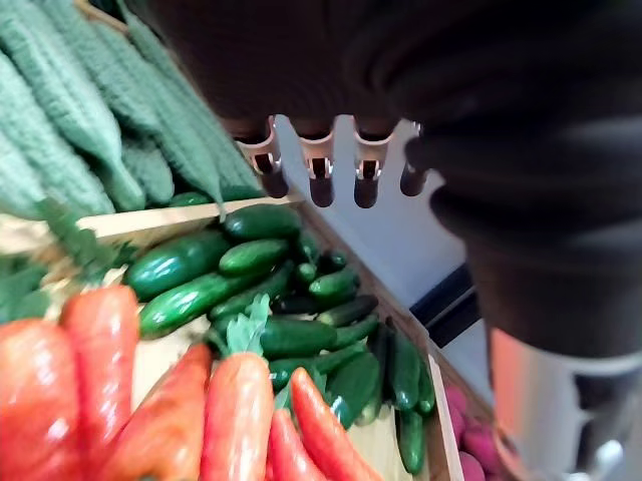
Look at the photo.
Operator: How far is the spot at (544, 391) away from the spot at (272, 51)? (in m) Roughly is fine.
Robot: 0.09
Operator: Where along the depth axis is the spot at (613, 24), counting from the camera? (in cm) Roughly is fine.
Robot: 3
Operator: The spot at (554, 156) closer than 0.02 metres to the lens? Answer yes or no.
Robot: No
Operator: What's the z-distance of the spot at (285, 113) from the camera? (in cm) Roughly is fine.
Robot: 8
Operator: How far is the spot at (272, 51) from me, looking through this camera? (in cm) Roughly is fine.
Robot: 6
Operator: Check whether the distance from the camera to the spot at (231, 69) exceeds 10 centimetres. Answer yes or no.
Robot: No
